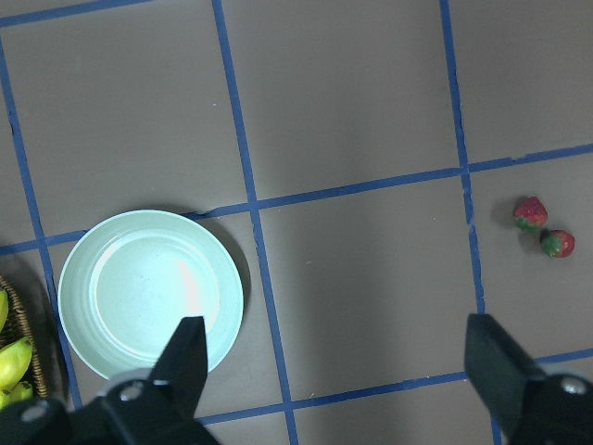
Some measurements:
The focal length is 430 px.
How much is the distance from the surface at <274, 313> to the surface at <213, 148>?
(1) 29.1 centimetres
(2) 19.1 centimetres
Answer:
2
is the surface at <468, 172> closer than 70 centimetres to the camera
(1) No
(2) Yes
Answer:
2
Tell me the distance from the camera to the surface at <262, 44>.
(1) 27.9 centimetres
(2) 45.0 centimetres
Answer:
2
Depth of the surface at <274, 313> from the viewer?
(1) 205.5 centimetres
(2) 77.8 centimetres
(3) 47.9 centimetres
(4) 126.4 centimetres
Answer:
3
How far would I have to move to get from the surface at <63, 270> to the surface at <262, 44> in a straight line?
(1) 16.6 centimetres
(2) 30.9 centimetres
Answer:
2
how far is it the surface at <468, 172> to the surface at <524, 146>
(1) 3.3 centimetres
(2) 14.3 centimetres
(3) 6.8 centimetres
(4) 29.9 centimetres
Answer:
3
